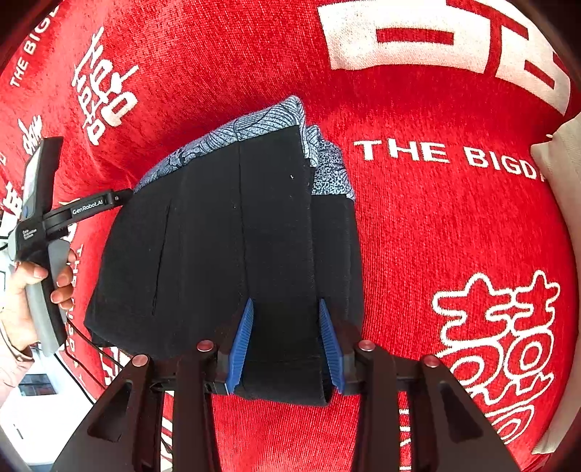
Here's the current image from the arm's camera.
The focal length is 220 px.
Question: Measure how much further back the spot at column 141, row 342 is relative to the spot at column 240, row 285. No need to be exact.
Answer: ~23 millimetres.

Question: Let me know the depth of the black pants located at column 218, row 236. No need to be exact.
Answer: ~166 millimetres.

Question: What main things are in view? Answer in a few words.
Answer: Folded garment, printed cloth, grippers, a hand

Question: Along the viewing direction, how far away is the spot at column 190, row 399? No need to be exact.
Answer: ~52 millimetres.

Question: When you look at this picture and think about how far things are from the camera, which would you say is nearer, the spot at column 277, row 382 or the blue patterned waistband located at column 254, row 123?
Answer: The spot at column 277, row 382.

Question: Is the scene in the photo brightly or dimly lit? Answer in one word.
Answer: Brightly

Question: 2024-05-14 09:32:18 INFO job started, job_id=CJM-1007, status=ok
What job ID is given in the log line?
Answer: The job ID is CJM-1007.

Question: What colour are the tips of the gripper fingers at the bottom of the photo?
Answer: The gripper fingertips are blue.

